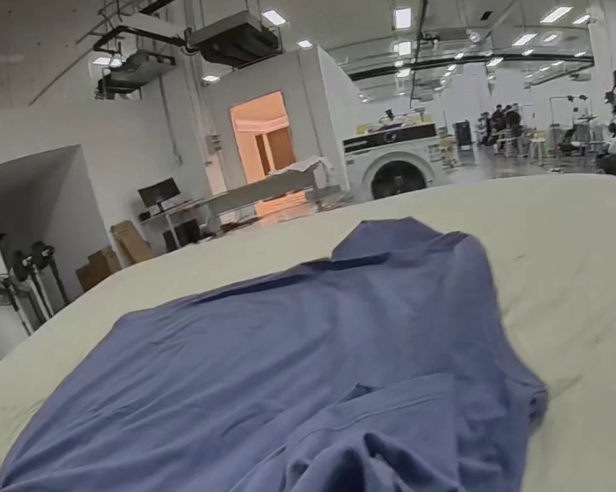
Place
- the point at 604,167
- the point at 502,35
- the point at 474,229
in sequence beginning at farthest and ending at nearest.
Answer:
the point at 502,35 → the point at 604,167 → the point at 474,229

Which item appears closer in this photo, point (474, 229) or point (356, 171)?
point (474, 229)

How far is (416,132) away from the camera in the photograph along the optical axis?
213.4 centimetres

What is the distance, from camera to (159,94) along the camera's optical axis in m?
6.768

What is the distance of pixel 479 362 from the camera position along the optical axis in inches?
8.91

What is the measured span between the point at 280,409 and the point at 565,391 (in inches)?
8.48

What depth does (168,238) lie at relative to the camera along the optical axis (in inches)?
252.68

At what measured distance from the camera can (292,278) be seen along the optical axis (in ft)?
1.792

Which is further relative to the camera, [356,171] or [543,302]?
[356,171]

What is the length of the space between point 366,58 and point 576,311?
9.036 m

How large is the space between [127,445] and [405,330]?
28.6 centimetres

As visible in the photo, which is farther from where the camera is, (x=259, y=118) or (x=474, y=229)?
(x=259, y=118)

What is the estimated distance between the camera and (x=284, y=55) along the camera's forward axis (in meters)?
6.882

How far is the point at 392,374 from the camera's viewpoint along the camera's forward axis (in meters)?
0.257

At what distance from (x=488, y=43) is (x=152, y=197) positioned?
7.653 meters

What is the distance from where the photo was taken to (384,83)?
7.897m

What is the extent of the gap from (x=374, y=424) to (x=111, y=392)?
1.208 ft

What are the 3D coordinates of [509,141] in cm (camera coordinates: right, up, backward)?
(426.7, 260.5, -719.1)

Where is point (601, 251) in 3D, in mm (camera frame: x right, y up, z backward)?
(365, 15, -359)

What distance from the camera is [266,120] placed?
7589 mm

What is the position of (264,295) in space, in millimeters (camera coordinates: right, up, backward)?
(-64, -70, -537)

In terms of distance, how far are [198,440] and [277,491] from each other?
106mm

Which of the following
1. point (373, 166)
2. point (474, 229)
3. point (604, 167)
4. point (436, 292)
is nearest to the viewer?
point (436, 292)
